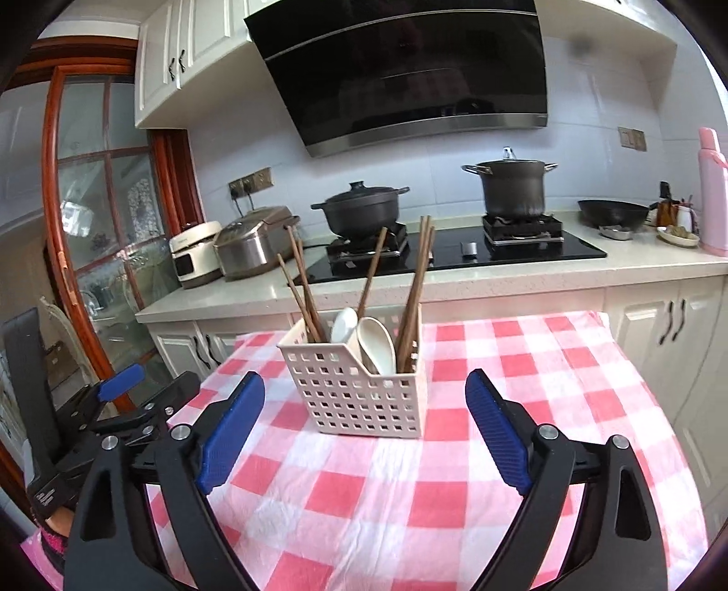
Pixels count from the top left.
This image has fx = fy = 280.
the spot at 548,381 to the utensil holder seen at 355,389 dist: 28 cm.
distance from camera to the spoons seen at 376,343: 31 cm.
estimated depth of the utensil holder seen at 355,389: 30 cm.
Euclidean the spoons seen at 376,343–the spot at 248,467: 24 cm.
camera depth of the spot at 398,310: 33 cm.
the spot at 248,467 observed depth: 30 cm.
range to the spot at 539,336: 44 cm.
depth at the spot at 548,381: 34 cm.
